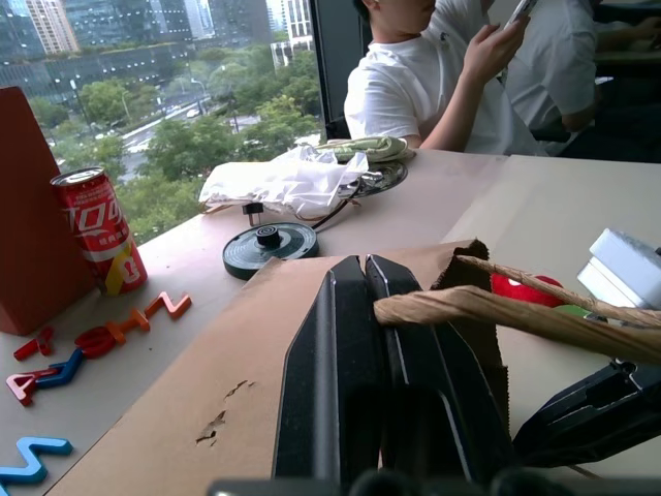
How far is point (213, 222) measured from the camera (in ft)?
2.045

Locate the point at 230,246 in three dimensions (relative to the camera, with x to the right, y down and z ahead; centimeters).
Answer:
(-13.5, -0.5, 52.1)

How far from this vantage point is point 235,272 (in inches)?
18.94

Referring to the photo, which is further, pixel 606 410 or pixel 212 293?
pixel 212 293

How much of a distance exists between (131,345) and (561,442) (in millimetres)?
376

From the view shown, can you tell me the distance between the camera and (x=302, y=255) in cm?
47.7

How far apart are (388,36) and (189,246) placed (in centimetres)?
67.0

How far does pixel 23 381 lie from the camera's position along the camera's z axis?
1.189ft

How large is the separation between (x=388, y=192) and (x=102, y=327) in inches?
17.03

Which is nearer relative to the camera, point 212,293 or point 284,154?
point 212,293

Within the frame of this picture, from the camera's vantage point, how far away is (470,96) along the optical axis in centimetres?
83.3

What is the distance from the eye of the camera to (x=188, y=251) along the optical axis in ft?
1.822

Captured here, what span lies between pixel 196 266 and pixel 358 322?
490 millimetres

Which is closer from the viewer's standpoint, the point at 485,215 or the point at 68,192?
the point at 68,192

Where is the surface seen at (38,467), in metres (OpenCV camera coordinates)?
(-0.203, 0.148, 0.272)

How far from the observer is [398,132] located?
89.8 centimetres

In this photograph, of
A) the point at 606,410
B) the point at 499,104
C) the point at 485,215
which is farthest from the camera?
the point at 499,104

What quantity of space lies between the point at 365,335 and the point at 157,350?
0.380 metres

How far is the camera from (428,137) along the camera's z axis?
35.01 inches

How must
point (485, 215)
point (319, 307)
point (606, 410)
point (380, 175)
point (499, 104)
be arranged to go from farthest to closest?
point (499, 104)
point (380, 175)
point (485, 215)
point (606, 410)
point (319, 307)

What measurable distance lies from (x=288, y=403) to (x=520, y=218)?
513mm

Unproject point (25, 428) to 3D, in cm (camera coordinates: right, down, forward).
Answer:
(-24.9, 14.3, 31.9)

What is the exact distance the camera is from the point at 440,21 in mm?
902
